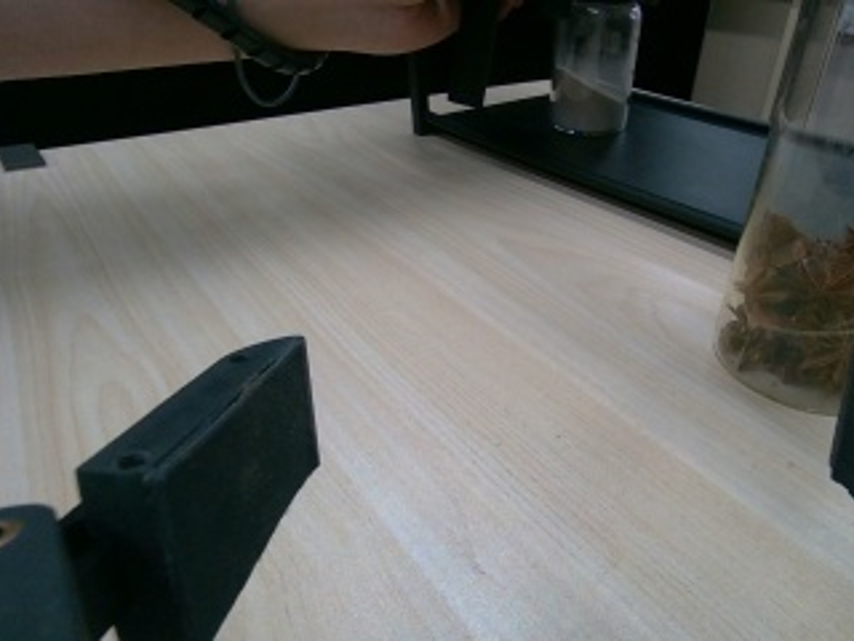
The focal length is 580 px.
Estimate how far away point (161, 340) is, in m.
0.217
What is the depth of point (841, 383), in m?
0.190
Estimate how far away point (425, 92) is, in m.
0.426
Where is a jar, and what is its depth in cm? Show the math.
Location: (599, 28)
Edges: (556, 64), (633, 69)
Size in the image = sqrt((633 - 556)**2 + (69 - 64)**2) = 77 px
Physical size ~ 5.4 cm
Depth = focal length * physical size / size in the image = 580 * 5.4 / 77 = 40.7 cm
